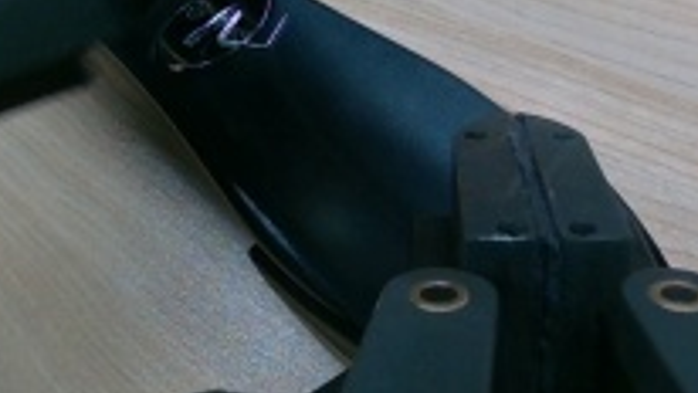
Tell me: point (438, 357) or point (72, 191), which is nearer the camera? -> Point (438, 357) is the nearer one.
Camera distance of point (547, 370)? -> Estimated at 0.078 meters.
Point (181, 262) is how far from the camera? -> Around 0.150 meters.
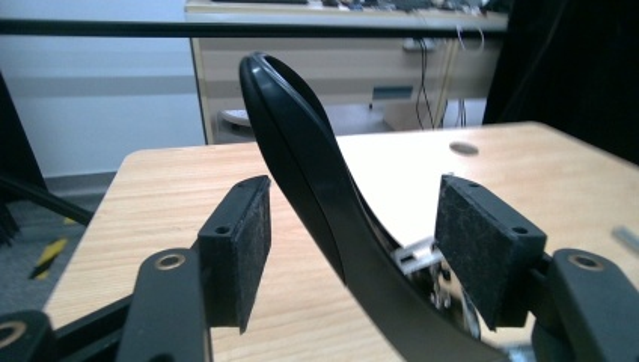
Tell me: point (495, 50) or point (618, 83), which is nearer the camera? -> Point (618, 83) is the nearer one.
Camera distance of point (394, 220)? -> Estimated at 0.390 meters.
Point (291, 139) is how far from the camera? -> Around 0.081 meters.
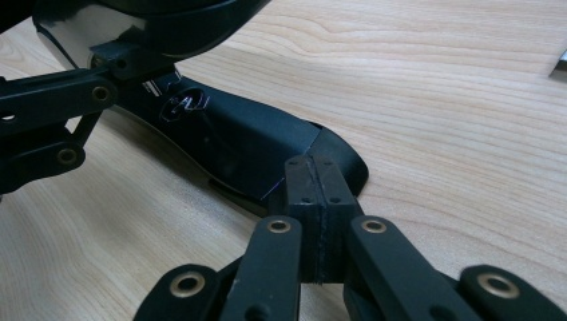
Tell me: point (209, 233) or point (522, 245), which is nearer the camera? -> Point (522, 245) is the nearer one.
Camera distance of point (83, 110)? -> Estimated at 0.092 meters.
Point (210, 52) is how far from the camera? -> Around 0.227 meters.
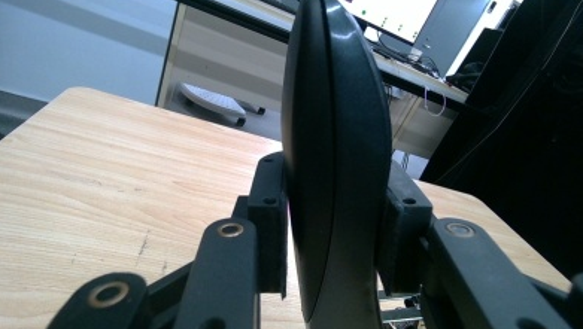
Tell me: point (103, 191) or point (249, 17), which is nearer the camera? -> Point (103, 191) is the nearer one.
Camera distance of point (573, 238)? -> Estimated at 1.186 meters.
Point (401, 64) is how far from the camera? -> Around 1.535 meters.
